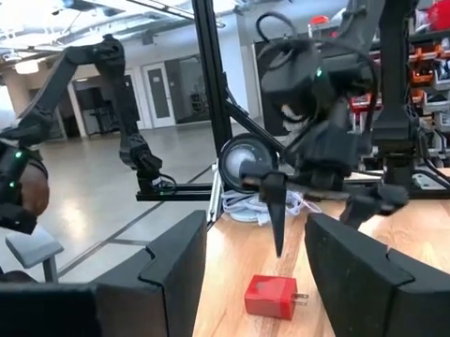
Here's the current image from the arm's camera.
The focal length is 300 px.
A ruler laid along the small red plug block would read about 76 mm.
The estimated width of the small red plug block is 46 mm.
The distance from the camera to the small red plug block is 355 mm.
